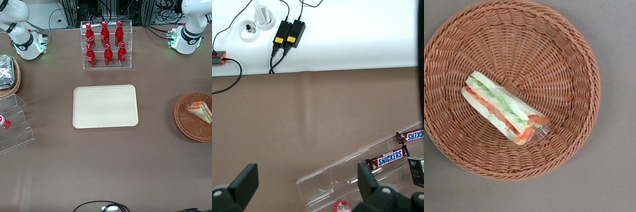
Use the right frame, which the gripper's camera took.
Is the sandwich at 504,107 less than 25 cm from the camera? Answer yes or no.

no

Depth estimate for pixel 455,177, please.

62.9 cm

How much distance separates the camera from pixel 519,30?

55.1 cm

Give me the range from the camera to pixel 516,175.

57.0 cm

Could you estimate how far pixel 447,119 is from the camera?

58.0 cm

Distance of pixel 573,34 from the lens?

51.1 cm

